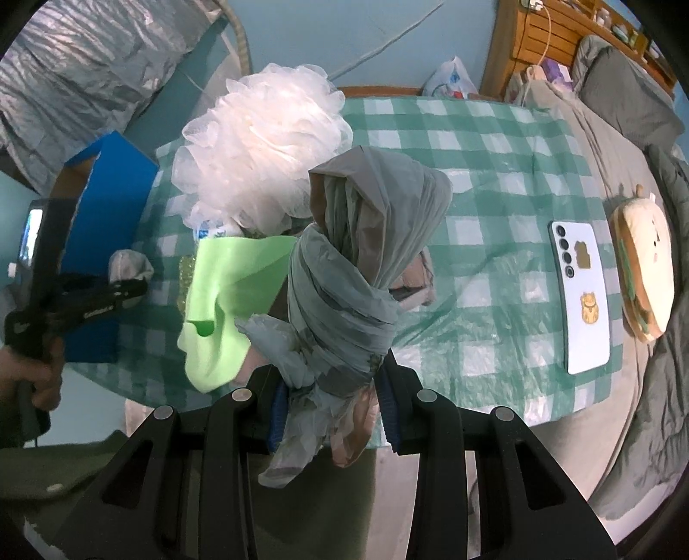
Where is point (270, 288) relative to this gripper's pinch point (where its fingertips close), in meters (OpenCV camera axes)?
(-0.042, -0.030, 0.042)

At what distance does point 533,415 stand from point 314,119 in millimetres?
327

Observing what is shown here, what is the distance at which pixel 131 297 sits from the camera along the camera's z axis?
208 millimetres

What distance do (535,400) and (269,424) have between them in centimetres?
24.8

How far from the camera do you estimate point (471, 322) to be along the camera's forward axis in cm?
21.0

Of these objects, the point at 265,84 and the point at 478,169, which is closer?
the point at 265,84

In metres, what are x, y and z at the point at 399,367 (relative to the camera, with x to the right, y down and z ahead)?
(0.025, 0.033, 0.093)

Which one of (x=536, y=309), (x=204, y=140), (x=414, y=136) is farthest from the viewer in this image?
(x=414, y=136)

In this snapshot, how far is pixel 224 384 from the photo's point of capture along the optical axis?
0.232 metres

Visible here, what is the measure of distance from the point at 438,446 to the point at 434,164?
268 mm

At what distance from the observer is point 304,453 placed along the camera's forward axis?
0.303ft

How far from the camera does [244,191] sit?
0.188 meters

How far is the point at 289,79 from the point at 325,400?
0.759 feet

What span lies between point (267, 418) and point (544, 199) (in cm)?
31.8

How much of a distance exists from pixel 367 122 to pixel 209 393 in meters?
0.348

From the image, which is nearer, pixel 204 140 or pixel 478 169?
pixel 204 140

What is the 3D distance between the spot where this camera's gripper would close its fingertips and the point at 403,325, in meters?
0.108

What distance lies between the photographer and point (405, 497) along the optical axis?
28.43 inches

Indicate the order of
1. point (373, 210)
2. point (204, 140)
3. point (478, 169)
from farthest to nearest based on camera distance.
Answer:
point (478, 169) > point (204, 140) > point (373, 210)

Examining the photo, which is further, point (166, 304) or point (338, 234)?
point (166, 304)

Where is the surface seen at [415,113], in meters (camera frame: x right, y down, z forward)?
(0.101, -0.203, 0.268)

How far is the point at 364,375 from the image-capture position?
0.094 metres

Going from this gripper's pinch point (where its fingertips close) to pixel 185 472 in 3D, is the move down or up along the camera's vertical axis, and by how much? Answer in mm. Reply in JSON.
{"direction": "down", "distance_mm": 21}

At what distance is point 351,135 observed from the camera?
0.223 metres

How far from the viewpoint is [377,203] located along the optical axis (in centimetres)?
7.2

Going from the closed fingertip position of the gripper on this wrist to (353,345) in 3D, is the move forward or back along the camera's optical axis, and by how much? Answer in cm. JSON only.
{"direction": "back", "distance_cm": 4.1}

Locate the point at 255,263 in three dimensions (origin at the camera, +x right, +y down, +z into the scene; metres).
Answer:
(-0.053, -0.010, 0.175)
